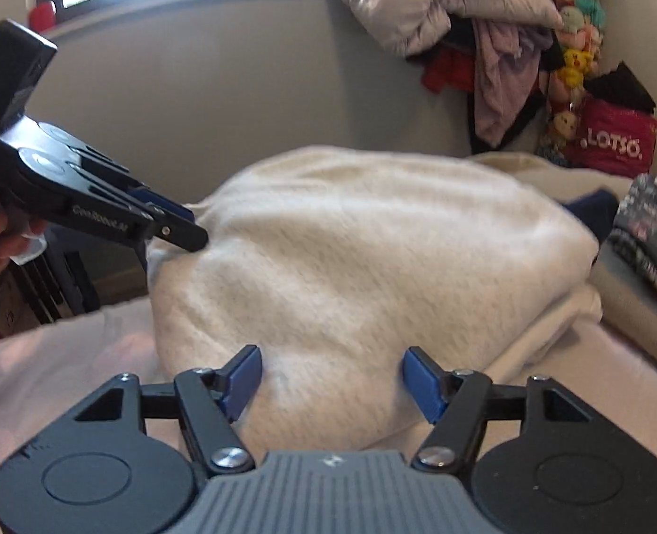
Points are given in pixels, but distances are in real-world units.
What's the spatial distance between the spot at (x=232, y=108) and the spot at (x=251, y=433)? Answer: 100.4 centimeters
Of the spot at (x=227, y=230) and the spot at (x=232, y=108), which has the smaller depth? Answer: the spot at (x=227, y=230)
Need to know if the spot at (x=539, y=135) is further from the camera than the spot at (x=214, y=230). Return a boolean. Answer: true
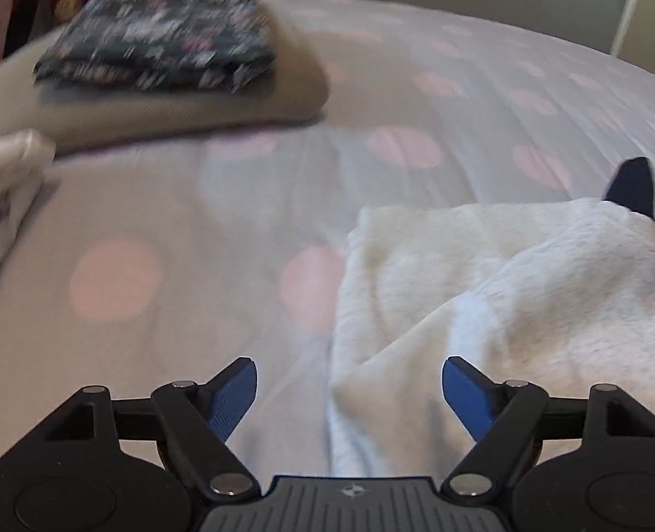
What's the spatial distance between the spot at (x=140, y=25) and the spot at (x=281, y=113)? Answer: 19.5 centimeters
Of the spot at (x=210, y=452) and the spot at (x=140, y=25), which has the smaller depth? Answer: the spot at (x=210, y=452)
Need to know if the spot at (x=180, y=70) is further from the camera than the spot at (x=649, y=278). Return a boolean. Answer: true
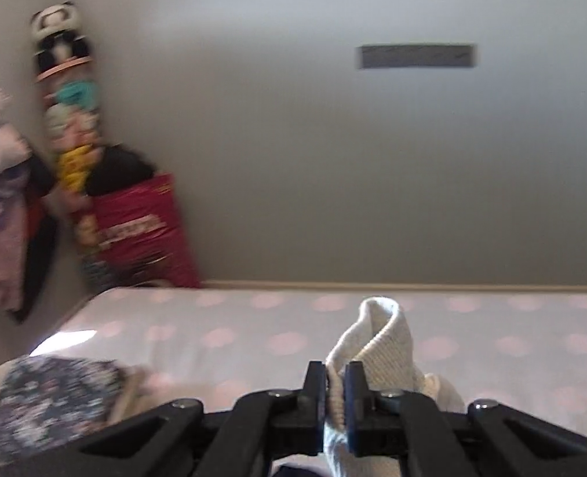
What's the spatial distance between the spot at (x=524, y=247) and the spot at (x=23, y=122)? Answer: 219.7 centimeters
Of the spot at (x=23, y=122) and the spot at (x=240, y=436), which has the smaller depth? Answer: the spot at (x=240, y=436)
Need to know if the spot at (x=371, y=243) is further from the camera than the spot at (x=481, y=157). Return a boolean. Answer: true
